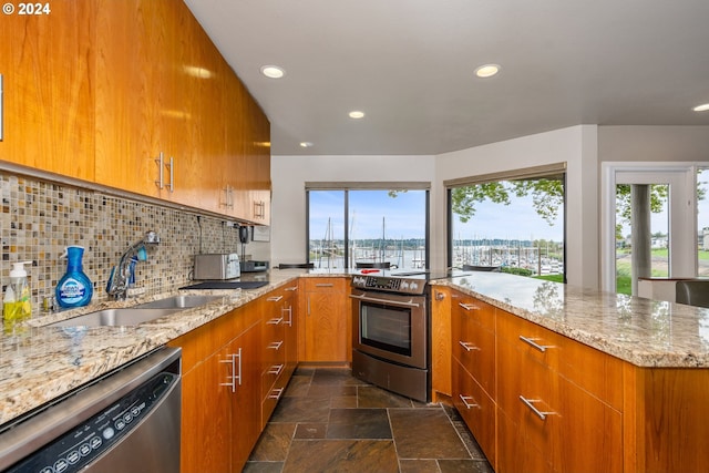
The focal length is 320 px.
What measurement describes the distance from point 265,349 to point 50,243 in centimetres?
117

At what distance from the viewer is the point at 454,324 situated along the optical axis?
2.29 m

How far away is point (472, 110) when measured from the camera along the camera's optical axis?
9.31 ft

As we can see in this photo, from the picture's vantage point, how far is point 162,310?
1.45m

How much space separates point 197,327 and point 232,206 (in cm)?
118

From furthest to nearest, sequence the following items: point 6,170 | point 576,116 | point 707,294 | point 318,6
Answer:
point 576,116 > point 707,294 > point 318,6 > point 6,170

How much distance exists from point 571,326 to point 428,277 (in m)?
1.58

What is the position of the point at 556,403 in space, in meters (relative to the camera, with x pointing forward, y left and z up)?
(1.13, -0.70, -0.58)

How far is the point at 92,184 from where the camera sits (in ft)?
3.71

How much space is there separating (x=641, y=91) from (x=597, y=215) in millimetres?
1203

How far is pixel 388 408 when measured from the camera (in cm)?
237

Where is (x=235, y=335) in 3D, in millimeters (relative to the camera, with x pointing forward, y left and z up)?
(1510, 553, -458)

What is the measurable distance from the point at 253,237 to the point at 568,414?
135 inches

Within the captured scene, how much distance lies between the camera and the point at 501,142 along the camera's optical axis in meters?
3.74

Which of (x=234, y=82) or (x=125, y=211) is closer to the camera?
(x=125, y=211)

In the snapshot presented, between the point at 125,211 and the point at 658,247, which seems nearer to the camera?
the point at 125,211

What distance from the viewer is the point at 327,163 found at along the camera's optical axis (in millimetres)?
4305

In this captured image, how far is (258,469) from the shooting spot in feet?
5.63

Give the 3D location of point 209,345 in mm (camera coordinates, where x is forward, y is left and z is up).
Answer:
(1257, 559, -420)

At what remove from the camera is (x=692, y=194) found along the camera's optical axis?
10.9ft

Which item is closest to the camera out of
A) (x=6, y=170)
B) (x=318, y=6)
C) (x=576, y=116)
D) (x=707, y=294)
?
(x=6, y=170)

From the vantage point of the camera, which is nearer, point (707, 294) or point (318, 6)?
point (318, 6)

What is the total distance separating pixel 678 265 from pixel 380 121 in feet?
11.2
